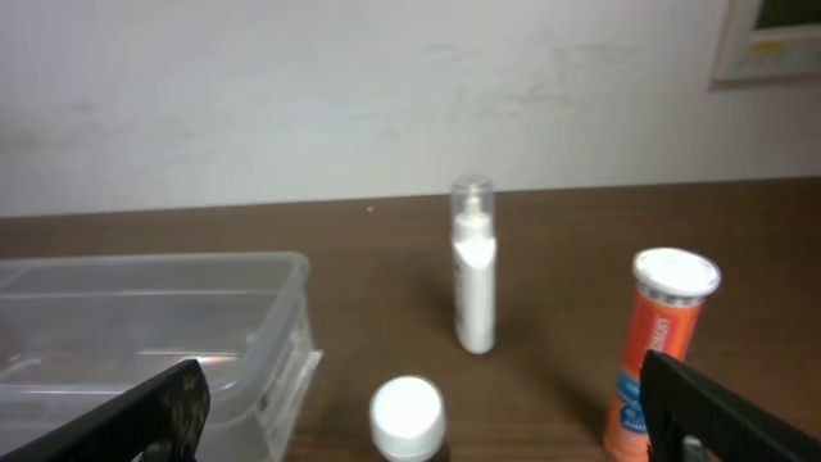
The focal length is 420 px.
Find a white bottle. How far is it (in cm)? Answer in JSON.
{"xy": [471, 198], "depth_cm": 29.9}
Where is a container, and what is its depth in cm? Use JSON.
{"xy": [109, 316], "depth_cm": 36.6}
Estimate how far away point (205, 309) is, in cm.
35.0
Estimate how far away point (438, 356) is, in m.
0.34
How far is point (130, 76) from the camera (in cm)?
59.6
